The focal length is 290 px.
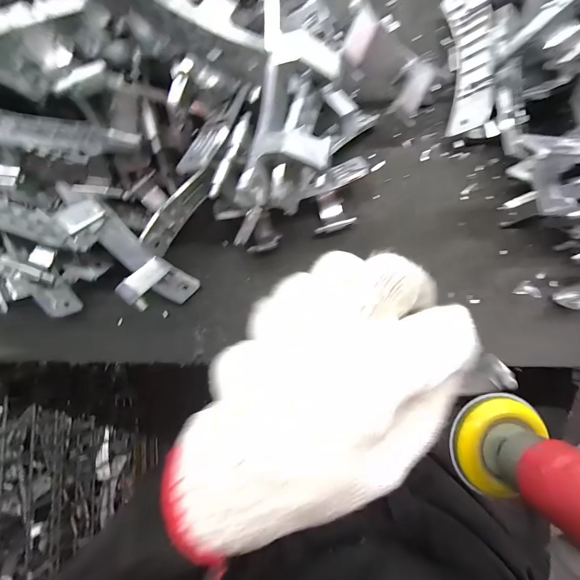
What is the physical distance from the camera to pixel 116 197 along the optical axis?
0.266 metres

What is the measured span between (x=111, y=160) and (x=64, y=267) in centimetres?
12.2

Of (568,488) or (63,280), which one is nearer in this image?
(568,488)

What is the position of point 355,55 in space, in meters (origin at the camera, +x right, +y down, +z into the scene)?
(0.053, -0.189, 0.233)

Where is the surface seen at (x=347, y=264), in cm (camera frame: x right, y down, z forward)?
(2.8, -1.2, 14.0)

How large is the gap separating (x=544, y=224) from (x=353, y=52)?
0.775 ft

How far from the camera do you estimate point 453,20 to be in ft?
0.962

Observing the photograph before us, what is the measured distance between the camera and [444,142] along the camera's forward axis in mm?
297

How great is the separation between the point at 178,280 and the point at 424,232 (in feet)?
0.840

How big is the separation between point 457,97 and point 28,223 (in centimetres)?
42.4

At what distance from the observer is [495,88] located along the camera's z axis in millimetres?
265

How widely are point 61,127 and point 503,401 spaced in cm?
40.2

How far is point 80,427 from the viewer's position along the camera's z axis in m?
0.634

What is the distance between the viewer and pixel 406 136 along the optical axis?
12.09 inches

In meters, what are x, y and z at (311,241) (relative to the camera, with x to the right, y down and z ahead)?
(0.022, -0.051, 0.303)

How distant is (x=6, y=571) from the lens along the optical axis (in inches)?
18.76

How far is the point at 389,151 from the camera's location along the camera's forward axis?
1.000ft

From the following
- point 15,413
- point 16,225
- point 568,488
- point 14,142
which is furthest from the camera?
point 15,413

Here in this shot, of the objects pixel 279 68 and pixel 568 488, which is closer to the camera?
pixel 568 488

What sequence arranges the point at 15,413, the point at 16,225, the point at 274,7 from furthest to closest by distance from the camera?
the point at 15,413, the point at 16,225, the point at 274,7

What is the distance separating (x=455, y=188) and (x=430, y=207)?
0.032 meters

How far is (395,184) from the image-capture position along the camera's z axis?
30.1cm

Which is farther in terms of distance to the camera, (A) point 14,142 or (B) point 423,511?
(B) point 423,511
